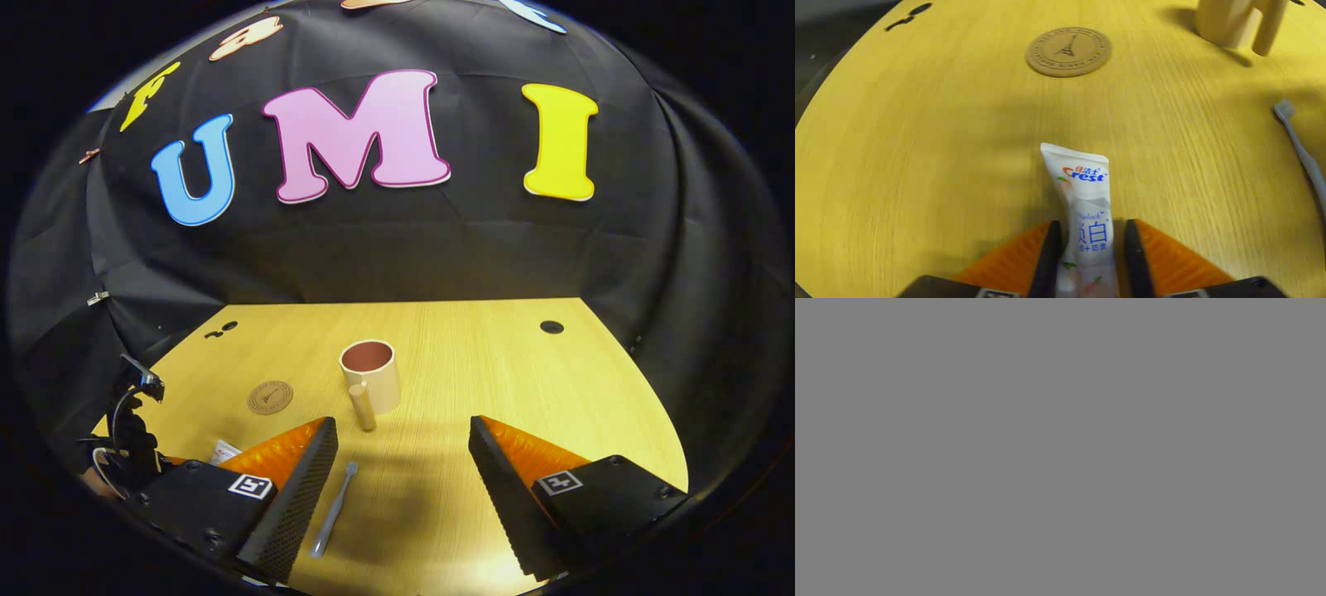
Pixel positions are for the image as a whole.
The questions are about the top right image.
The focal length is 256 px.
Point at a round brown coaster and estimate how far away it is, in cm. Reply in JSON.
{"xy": [1068, 52], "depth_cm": 24.9}
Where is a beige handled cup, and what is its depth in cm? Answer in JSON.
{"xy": [1228, 5], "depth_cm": 21.7}
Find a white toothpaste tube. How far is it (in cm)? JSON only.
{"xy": [1084, 202], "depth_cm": 13.3}
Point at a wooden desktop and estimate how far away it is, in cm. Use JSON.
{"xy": [903, 146], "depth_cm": 17.8}
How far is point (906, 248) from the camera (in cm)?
12.2
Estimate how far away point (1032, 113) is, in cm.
20.0
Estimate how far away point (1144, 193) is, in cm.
15.5
